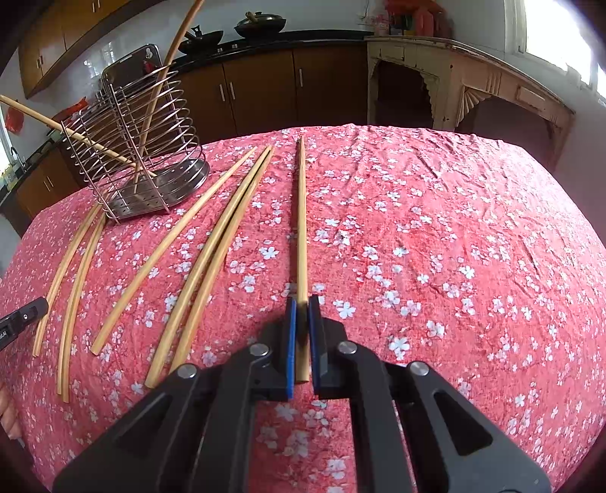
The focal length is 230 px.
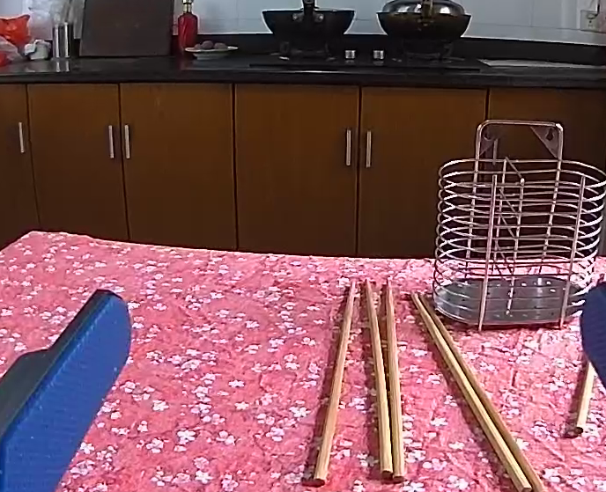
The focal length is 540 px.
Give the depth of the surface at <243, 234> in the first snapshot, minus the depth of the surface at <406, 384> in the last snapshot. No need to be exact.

-208 mm

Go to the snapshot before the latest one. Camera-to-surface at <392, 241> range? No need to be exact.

160 mm

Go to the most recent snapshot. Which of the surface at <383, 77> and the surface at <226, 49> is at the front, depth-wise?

The surface at <383, 77>

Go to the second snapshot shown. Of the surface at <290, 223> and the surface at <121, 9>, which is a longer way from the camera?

The surface at <121, 9>

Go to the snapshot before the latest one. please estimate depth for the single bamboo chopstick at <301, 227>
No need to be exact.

169 mm

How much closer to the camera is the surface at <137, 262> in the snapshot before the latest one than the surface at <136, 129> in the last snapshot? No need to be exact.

1474 mm

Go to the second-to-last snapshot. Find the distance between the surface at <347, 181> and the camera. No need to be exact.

208 mm

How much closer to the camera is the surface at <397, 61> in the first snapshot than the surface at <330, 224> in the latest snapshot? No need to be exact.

1066 mm

